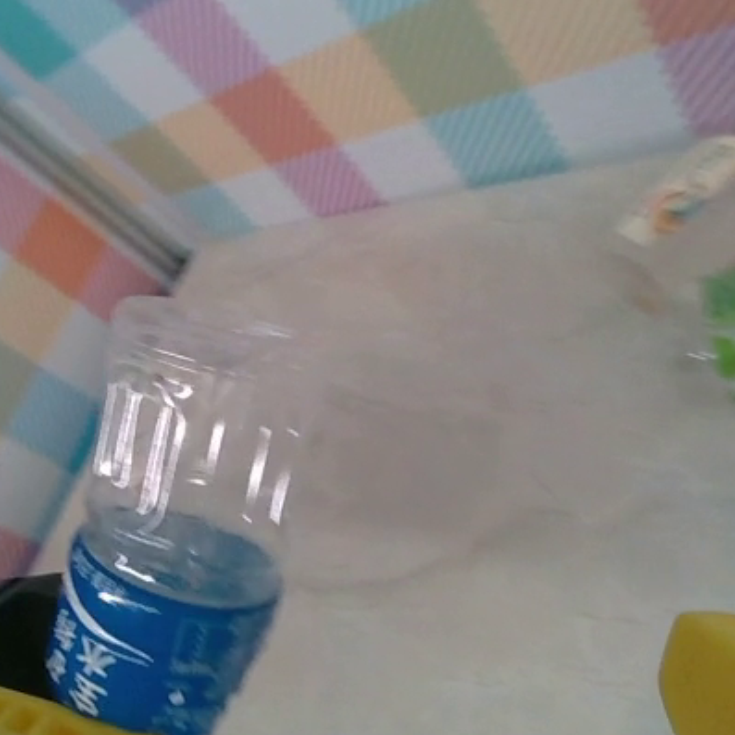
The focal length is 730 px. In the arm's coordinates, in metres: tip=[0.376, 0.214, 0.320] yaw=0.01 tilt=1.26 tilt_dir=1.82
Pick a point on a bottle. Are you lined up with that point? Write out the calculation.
Bottle: pixel (174, 563)
Spot straight below the gripper: below the image
Error right in the image ≈ -0.076 m
Error up in the image ≈ 0.057 m
Image right, in the arm's axes = (cos(yaw), sin(yaw)) = (cos(0.01), sin(0.01)) = (1.000, 0.010)
Image up, in the arm's axes = (-sin(yaw), cos(yaw)) = (-0.010, 1.000)
Move = error right * image right + error up * image up = -0.076 * (1.000, 0.010) + 0.057 * (-0.010, 1.000) = (-0.077, 0.056) m
Target = tip + move = (0.376, 0.214) + (-0.077, 0.056) = (0.299, 0.270) m
Length of the move = sqrt((-0.077)^2 + 0.056^2) = 0.095 m
Lined up (within 0.02 m)? 0.095 >= 0.02, so no
